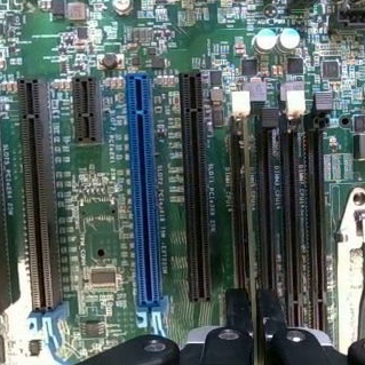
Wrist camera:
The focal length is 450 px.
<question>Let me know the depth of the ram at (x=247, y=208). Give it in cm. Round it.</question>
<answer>It's about 18 cm away.</answer>
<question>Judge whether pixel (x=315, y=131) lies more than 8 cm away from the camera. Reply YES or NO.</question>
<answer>YES.</answer>
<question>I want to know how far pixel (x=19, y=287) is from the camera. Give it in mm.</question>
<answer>It's about 188 mm away.</answer>
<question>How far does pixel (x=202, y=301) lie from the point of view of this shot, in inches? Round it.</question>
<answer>The depth is 7 in.</answer>
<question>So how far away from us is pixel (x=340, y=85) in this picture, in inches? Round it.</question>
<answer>7 in, roughly.</answer>
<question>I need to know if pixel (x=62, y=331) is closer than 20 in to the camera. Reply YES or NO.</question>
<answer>YES.</answer>
